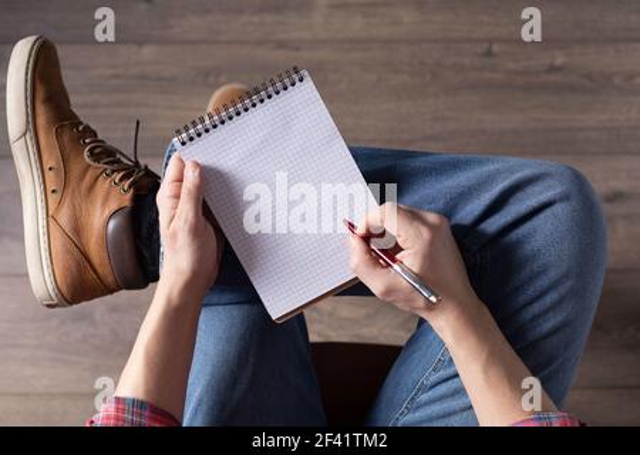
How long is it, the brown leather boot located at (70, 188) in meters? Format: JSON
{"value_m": 0.283}

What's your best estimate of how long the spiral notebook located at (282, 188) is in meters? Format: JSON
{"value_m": 0.213}

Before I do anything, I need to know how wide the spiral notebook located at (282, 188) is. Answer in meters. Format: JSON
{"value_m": 0.144}

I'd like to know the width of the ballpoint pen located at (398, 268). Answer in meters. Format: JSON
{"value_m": 0.010}

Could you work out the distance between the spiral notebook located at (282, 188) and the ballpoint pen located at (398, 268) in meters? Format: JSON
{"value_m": 0.155}

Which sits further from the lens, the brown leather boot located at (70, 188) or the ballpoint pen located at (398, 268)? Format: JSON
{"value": "brown leather boot"}

